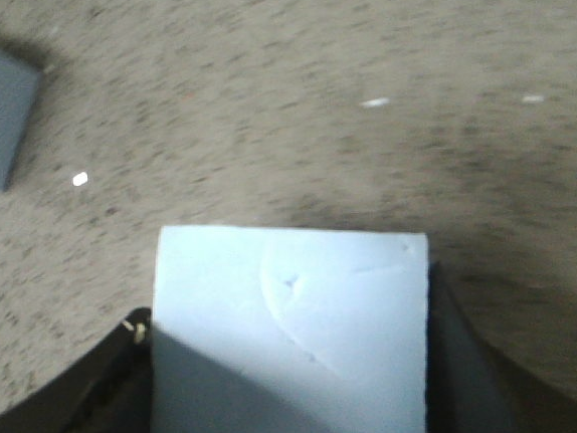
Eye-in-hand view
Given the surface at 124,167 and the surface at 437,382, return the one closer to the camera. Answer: surface at 437,382
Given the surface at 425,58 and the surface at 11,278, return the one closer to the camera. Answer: surface at 425,58
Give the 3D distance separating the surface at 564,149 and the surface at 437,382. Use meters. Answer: 0.107
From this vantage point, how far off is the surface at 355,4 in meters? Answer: 0.189
